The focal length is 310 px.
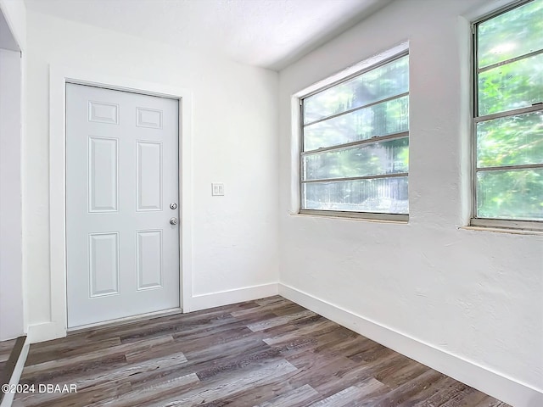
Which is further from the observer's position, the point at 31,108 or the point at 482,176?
the point at 31,108

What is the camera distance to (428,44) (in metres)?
1.97

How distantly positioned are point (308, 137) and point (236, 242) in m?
1.33

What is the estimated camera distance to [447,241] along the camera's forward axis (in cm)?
187

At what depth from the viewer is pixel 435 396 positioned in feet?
5.49

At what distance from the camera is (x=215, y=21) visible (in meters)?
2.43

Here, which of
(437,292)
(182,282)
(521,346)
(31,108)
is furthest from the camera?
(182,282)

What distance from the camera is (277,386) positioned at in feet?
5.83

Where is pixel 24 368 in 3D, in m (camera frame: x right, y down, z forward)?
(-1.57, 1.05, 1.96)

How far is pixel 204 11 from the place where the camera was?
2.29 meters

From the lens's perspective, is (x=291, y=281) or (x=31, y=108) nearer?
(x=31, y=108)

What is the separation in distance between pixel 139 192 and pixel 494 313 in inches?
107

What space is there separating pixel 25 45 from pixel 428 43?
284 centimetres

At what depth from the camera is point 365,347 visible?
2229 millimetres

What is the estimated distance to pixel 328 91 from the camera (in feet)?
9.71

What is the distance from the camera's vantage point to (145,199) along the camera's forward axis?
280cm

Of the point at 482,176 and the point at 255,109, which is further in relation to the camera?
the point at 255,109

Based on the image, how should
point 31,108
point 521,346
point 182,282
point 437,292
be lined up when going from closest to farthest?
point 521,346 → point 437,292 → point 31,108 → point 182,282

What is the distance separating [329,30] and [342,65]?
30 cm

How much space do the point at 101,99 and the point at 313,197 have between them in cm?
211

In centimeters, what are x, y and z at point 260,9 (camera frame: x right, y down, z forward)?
(-8, -143, 227)

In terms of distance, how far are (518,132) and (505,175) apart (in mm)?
229

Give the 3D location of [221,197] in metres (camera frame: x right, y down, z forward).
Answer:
(-0.50, -0.06, 3.13)
